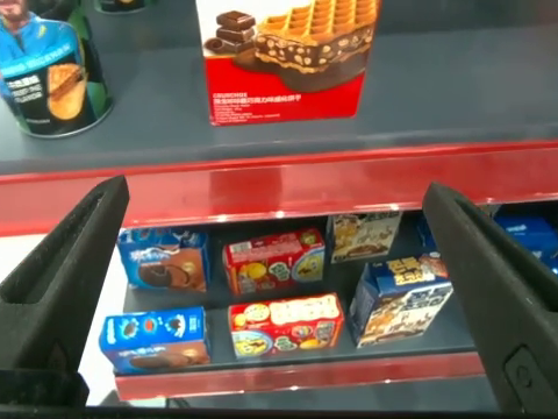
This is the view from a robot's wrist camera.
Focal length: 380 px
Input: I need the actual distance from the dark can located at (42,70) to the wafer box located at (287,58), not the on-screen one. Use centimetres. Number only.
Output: 14.0
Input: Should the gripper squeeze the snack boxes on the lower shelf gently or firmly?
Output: Gently
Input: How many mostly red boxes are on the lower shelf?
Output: Two
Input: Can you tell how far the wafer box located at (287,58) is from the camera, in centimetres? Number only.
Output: 21.4
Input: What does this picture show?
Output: A gripper with two black fingers faces store-style shelves with red edges, holding small snack boxes below and a larger box and cans above.
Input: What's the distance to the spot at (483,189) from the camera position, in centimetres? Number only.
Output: 25.6
